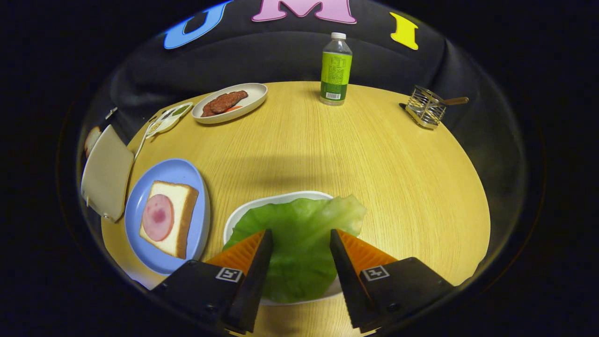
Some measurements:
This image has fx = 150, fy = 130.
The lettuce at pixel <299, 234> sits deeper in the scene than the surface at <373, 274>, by 8.6 centimeters.
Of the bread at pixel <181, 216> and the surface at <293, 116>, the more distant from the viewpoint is the surface at <293, 116>.
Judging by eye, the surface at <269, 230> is 14.4 centimeters from the camera.
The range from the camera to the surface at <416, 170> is 20.6 centimeters.
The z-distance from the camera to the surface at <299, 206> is 16.3 centimeters.
